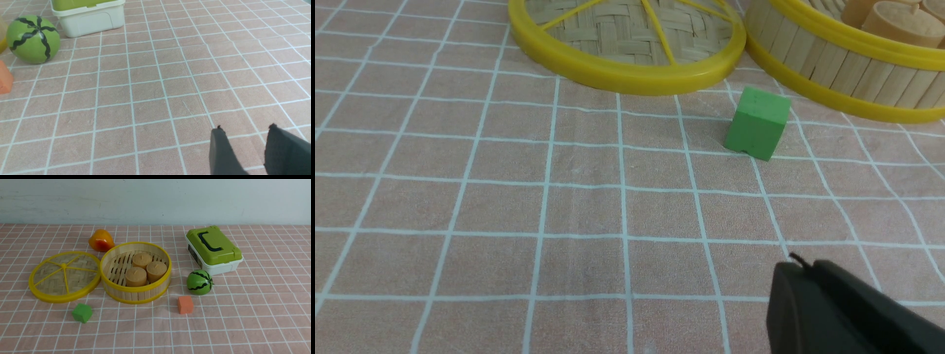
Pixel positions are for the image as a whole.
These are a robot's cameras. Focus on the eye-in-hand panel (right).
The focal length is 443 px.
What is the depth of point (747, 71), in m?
0.40
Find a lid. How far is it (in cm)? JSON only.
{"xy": [630, 73], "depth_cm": 33.6}
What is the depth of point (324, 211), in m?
0.23
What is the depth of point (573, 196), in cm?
26.5
